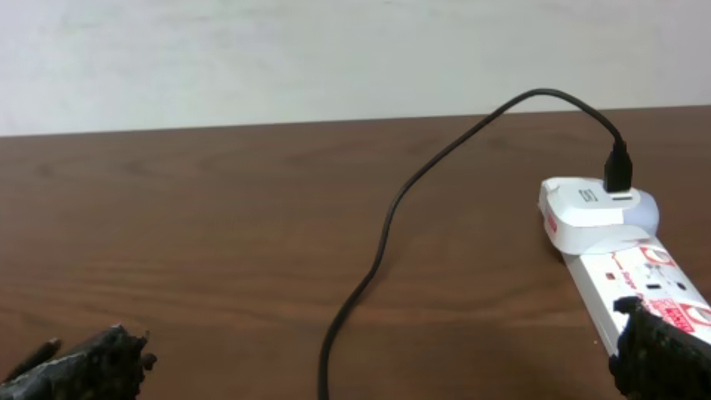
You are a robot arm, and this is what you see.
The white adapter @ [600, 224] within 100 millimeters of the fingers' ends?
no

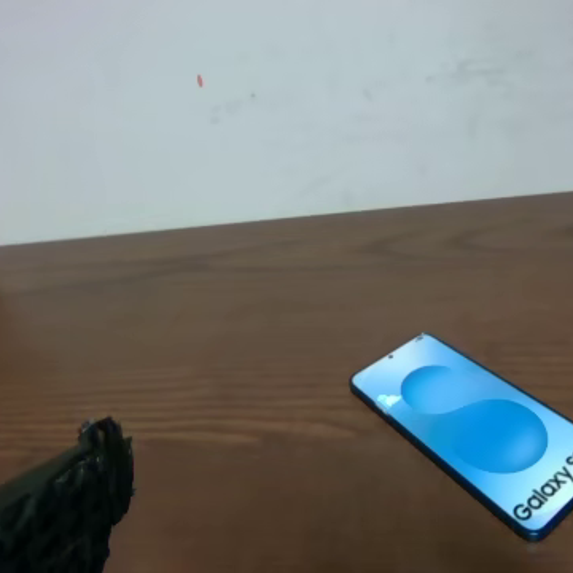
The phone @ [526, 460] within 400 millimeters of the fingers' ends?
yes

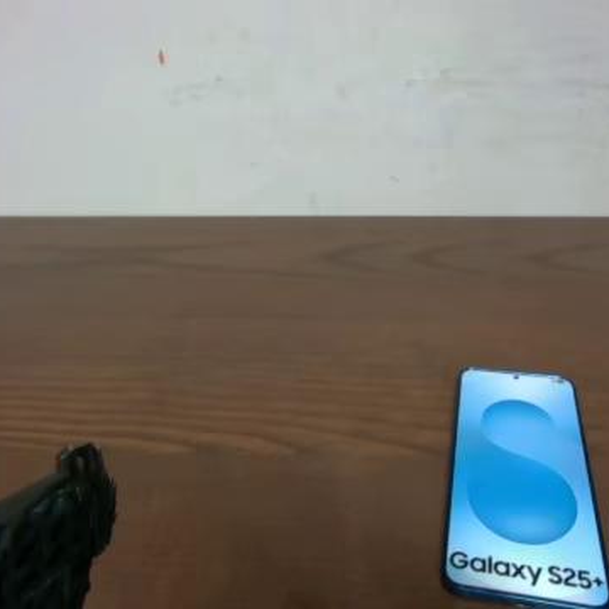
The phone @ [525, 555] within 100 millimeters of the fingers' ends?
no

